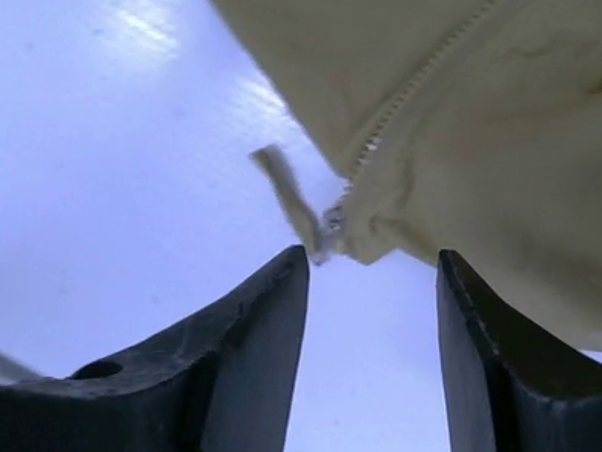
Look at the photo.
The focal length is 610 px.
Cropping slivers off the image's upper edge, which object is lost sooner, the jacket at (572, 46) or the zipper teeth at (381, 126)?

The jacket.

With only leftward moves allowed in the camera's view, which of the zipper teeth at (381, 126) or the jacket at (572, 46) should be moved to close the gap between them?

The jacket.

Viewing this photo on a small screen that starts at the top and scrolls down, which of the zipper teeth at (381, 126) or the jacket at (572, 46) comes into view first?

The jacket.

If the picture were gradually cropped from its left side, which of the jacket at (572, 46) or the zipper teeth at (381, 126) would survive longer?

The jacket.

